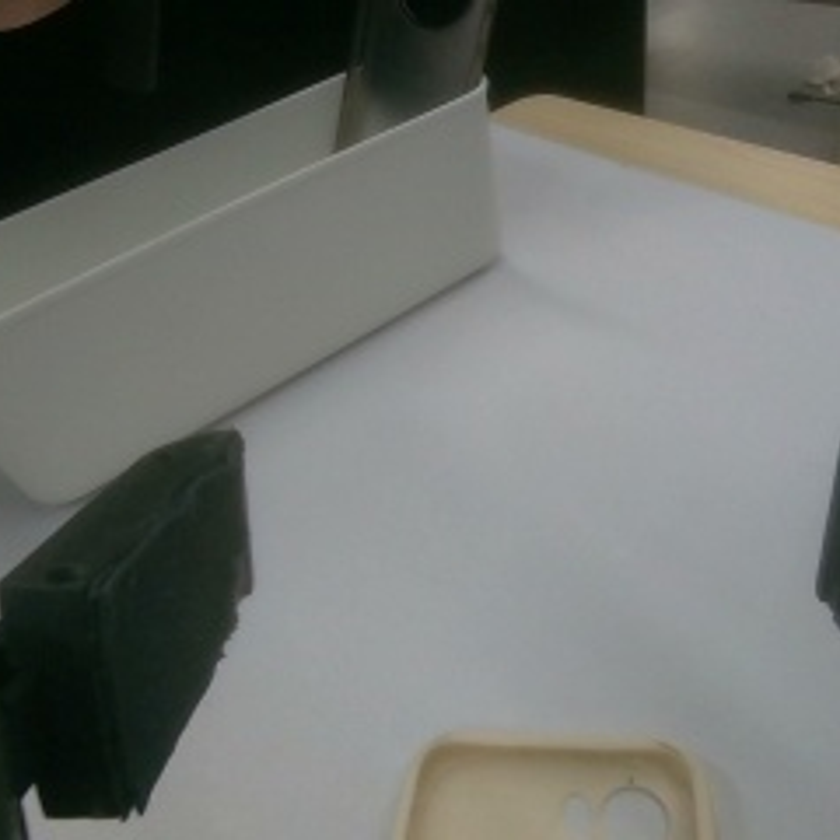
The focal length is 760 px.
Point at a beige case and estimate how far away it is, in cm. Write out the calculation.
Position in the image: (547, 796)
Opposite edges: (407, 785), (708, 785)
Span in pixels = 708 − 407 = 301 px
Real span ≈ 8.2 cm
Depth = focal length × real span / span in pixels = 760 × 8.2 / 301 = 20.7 cm
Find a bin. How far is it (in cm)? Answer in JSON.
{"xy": [197, 299], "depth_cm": 31.8}
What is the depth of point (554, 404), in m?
0.327
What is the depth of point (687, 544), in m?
0.263
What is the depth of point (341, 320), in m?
0.367
